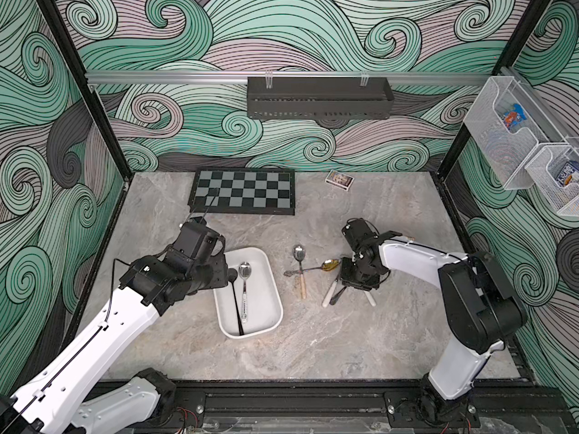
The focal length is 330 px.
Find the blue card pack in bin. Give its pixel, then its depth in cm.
(570, 171), 68.6 cm
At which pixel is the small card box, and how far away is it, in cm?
(343, 181), 119.9 cm
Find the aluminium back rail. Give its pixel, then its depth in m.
(289, 75), 0.954 m
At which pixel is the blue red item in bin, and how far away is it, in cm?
(512, 119), 85.1 cm
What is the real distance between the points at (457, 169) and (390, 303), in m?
0.591
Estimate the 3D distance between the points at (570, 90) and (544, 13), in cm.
22.6
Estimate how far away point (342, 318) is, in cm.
89.3
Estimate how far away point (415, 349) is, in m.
0.840
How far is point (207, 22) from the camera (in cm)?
87.3
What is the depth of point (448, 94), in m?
1.037
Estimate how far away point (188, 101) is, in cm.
106.1
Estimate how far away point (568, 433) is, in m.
0.721
